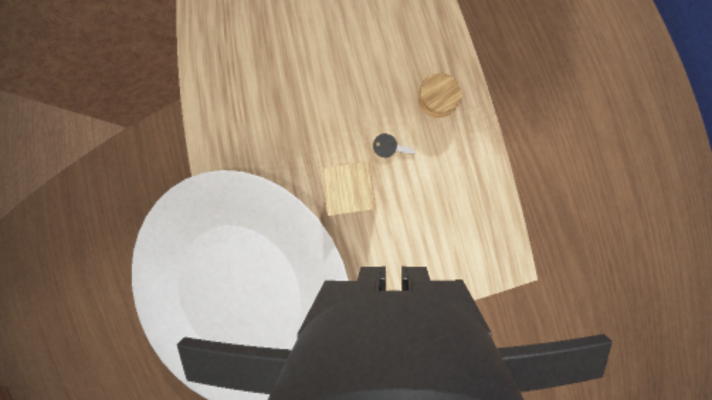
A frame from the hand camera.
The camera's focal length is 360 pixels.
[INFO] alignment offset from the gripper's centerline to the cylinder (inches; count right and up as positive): [+1.7, +4.4]
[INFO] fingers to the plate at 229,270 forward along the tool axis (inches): 6.5
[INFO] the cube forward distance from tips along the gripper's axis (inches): 5.5
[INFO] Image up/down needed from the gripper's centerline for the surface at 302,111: up
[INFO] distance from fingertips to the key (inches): 7.6
